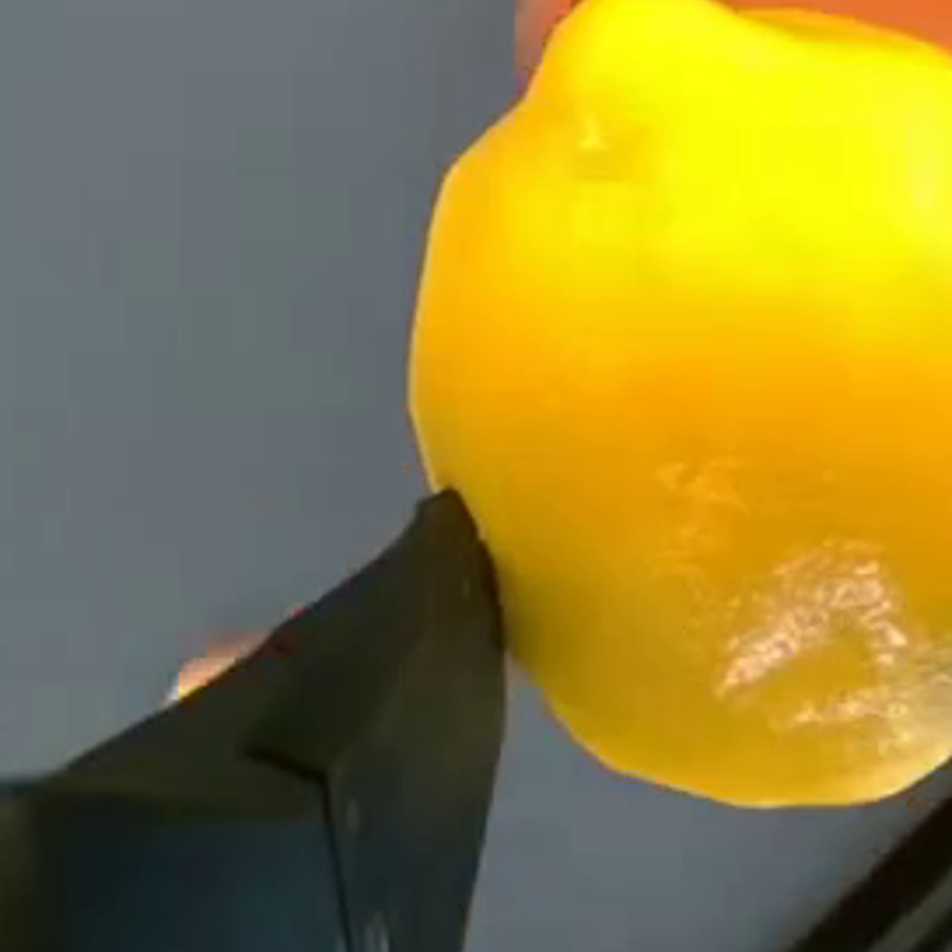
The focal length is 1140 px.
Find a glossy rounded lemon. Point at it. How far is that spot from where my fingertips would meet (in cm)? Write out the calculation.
Where the fingertips would meet: at (736, 554), depth ≈ 10.9 cm
Glossy rounded lemon: at (757, 390), depth ≈ 8.3 cm
Forward = object depth - fingertip depth = 8.3 - 10.9 = -2.6 cm
Right of the fingertips ≈ -0.1 cm
Down from the fingertips ≈ -1.6 cm
Straight-line distance = sqrt(forward^2 + right^2 + down^2) = sqrt((-2.6)^2 + (-0.1)^2 + (-1.6)^2) = 3.1 cm
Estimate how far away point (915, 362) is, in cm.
8.3
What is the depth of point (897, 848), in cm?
26.5
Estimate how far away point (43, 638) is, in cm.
22.4
